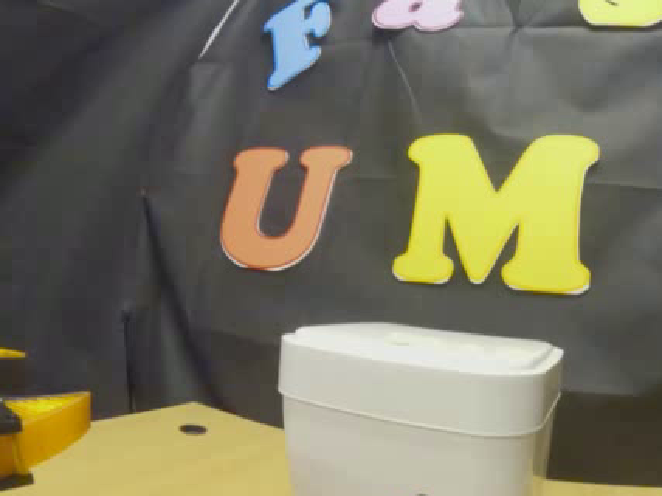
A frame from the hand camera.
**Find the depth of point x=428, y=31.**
100.1 centimeters.

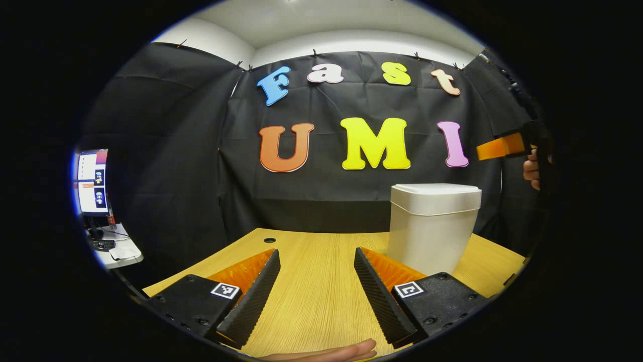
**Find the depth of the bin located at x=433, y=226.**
24.7 centimeters.

